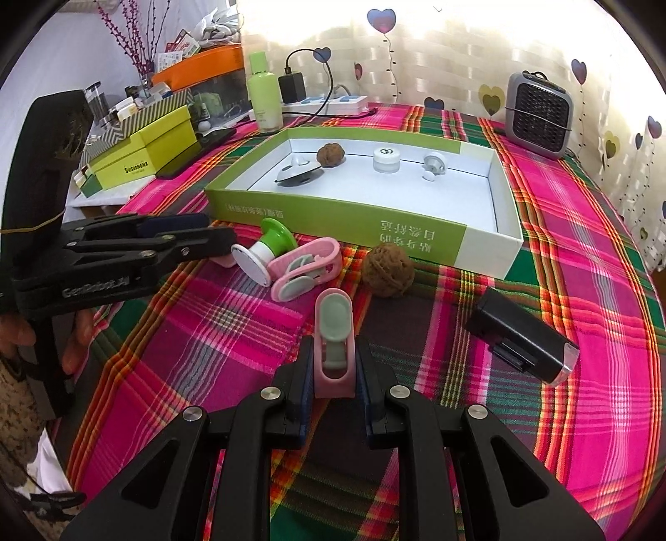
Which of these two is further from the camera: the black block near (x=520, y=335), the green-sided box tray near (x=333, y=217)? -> Between the black block near (x=520, y=335) and the green-sided box tray near (x=333, y=217), the object deeper in the scene is the green-sided box tray.
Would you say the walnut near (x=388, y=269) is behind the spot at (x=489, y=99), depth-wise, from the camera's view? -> Nope
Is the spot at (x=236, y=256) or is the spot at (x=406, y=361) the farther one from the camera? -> From the camera's viewpoint, the farther of the spot at (x=236, y=256) and the spot at (x=406, y=361) is the spot at (x=236, y=256).
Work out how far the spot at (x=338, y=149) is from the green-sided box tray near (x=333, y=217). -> The green-sided box tray near (x=333, y=217) lies at a distance from the spot at (x=338, y=149) of about 0.120 m.
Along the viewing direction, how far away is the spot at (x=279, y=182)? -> The spot at (x=279, y=182) appears at a camera distance of 0.245 m.
